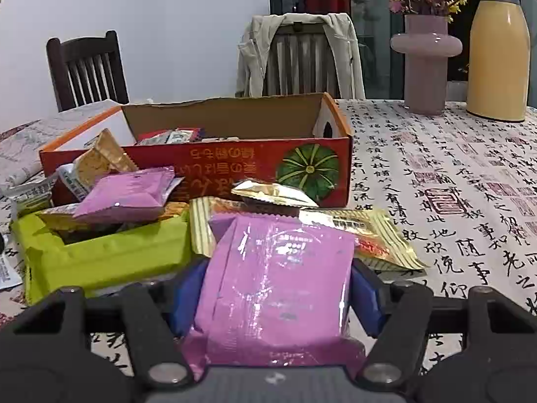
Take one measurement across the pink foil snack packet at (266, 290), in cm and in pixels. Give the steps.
Real size ≈ 4.7 cm
Edges: (201, 289), (348, 292)
Size in pixels = √((348 - 201)² + (292 - 289)²) = 147 px
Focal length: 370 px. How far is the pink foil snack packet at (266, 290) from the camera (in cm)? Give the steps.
Depth = focal length × real size / size in pixels = 370 × 4.7 / 147 = 11.8 cm
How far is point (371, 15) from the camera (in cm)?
208.6
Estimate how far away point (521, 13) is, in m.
0.565
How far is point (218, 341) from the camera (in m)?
0.098
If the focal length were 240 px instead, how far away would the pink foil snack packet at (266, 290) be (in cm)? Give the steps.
Depth = focal length × real size / size in pixels = 240 × 4.7 / 147 = 7.7 cm
